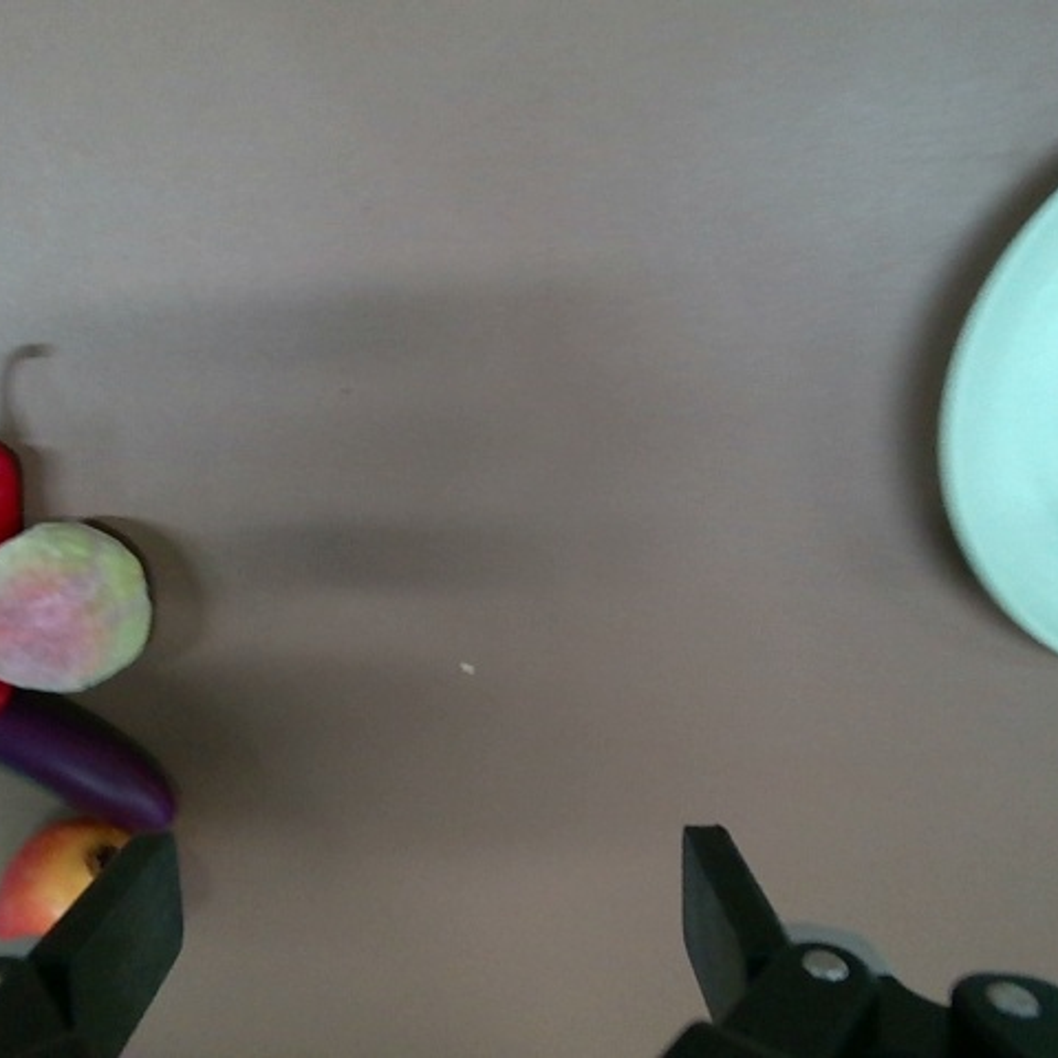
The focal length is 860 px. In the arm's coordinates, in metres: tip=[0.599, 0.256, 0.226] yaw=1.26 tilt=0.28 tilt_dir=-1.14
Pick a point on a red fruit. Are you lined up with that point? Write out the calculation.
Red fruit: pixel (58, 860)
Where the gripper would land: (562, 519)
Offset right in the image: about -0.248 m
Offset up in the image: about -0.177 m
Image right, in the arm's axes = (cos(yaw), sin(yaw)) = (cos(1.26), sin(1.26)) = (0.306, 0.952)
Image up, in the arm's axes = (-sin(yaw), cos(yaw)) = (-0.952, 0.306)
Move = offset right * image right + offset up * image up = -0.248 * (0.306, 0.952) + (-0.177) * (-0.952, 0.306) = (0.093, -0.290) m
New position = tip + move = (0.599, 0.256) + (0.093, -0.290) = (0.692, -0.034) m
Length of the move = sqrt(0.093^2 + (-0.290)^2) = 0.305 m
Lined up (within 0.02 m)? 0.305 >= 0.02, so no
